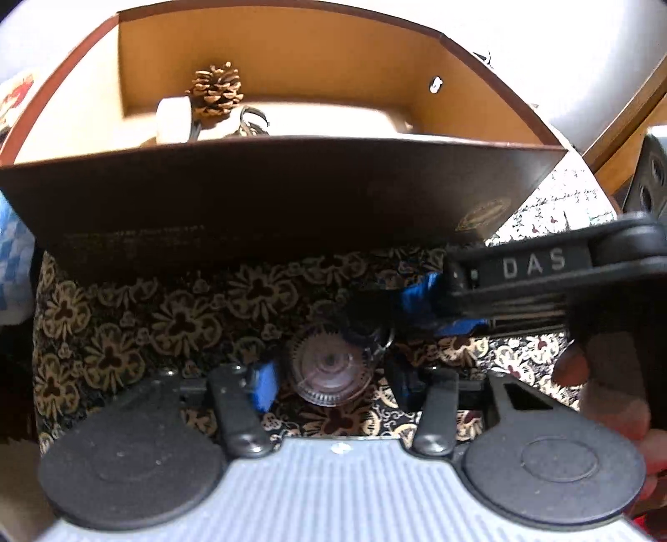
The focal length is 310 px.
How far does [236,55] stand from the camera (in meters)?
0.217

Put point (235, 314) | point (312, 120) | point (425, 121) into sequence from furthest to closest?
point (425, 121), point (312, 120), point (235, 314)

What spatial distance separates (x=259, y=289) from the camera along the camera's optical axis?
0.178 meters

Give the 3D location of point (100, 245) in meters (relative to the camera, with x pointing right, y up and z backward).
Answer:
(-0.115, 0.015, -0.112)

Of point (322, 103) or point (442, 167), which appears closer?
point (442, 167)

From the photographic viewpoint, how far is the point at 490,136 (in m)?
0.221

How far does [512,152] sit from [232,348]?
176 millimetres

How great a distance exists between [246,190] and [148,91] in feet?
0.762

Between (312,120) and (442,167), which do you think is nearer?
(442,167)

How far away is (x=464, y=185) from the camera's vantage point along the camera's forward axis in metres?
0.145

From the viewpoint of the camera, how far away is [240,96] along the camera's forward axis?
0.228 metres

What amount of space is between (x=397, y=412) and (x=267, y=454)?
123 millimetres

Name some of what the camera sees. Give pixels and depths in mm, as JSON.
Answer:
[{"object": "white tape roll", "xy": [173, 121], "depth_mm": 183}, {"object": "flower-patterned cloth", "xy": [125, 325], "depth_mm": 145}, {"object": "brown cardboard box", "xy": [292, 200], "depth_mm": 123}, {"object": "brown pine cone", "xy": [217, 90], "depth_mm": 208}]

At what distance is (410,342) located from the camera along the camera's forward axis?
0.612 ft

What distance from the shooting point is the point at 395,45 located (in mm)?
246

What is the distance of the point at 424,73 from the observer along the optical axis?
0.278 m

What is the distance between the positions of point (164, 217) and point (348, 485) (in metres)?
0.114

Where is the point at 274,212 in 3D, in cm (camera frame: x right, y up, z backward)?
(-3.0, 2.8, -12.9)
